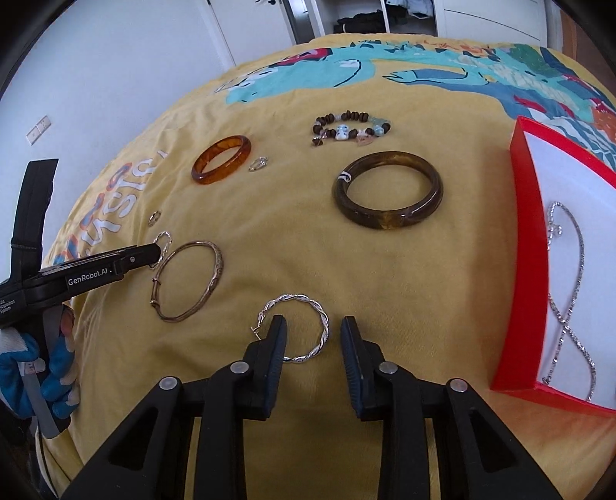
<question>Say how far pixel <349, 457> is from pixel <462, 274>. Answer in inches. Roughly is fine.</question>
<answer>approximately 4 in</answer>
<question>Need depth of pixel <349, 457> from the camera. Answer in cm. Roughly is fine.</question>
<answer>approximately 8 cm</answer>
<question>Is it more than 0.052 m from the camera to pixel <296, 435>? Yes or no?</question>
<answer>yes</answer>
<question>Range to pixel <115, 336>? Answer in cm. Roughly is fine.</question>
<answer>approximately 14 cm</answer>
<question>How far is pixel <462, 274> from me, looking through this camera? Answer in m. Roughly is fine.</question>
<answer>approximately 0.11 m</answer>
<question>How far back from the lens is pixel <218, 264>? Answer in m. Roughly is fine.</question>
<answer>approximately 0.15 m</answer>
